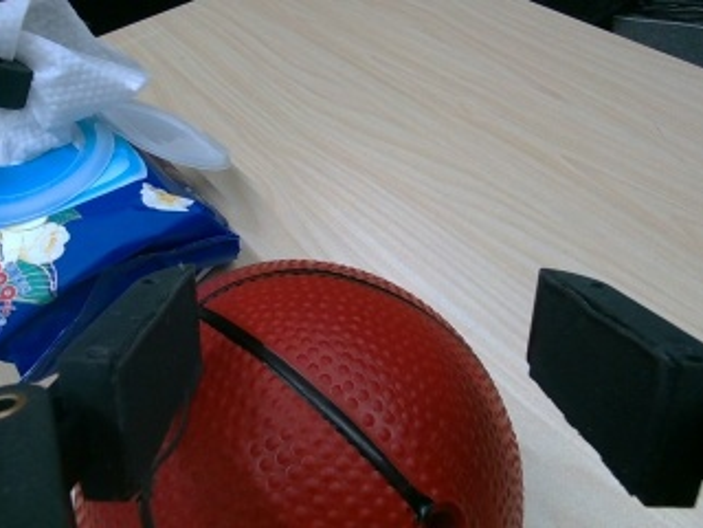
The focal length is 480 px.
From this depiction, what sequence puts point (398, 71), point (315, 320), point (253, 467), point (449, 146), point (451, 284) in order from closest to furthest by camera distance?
point (253, 467)
point (315, 320)
point (451, 284)
point (449, 146)
point (398, 71)

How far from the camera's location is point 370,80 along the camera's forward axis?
0.380m

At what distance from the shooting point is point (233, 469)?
86 millimetres

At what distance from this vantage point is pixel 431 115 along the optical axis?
35.3cm

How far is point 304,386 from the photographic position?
91 mm

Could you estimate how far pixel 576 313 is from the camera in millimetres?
86

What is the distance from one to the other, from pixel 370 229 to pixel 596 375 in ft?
0.690

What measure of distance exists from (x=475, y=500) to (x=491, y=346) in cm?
15.1

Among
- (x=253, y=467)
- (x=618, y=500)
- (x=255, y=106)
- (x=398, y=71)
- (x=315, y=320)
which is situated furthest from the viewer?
(x=398, y=71)

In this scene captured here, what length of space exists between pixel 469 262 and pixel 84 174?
19.8 cm

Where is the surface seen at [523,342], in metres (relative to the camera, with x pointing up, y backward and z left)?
(-0.039, -0.241, -0.085)

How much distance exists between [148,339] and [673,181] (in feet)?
1.125

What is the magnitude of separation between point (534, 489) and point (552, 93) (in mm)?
290

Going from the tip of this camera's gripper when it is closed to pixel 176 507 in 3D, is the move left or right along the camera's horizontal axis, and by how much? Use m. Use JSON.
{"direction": "left", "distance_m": 0.034}

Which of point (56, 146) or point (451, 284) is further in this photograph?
point (451, 284)

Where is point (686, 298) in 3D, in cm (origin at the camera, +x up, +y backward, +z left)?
(-1.8, -25.9, -17.5)

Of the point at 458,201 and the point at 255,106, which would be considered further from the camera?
the point at 255,106

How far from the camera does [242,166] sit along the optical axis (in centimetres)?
31.9

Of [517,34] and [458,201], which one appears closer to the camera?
[458,201]

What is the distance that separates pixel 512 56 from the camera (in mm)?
402

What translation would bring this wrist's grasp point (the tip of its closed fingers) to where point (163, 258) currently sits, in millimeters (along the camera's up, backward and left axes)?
(9, -94, 85)

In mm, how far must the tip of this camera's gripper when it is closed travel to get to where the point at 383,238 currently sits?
171

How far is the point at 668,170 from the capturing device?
0.319 m

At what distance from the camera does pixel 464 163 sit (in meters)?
0.321

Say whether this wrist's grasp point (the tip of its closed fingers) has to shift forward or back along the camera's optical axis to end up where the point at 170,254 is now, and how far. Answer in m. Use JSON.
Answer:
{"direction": "forward", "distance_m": 0.094}

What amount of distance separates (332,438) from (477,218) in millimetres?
227

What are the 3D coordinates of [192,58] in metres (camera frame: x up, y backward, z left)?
(0.178, -0.403, 0.138)
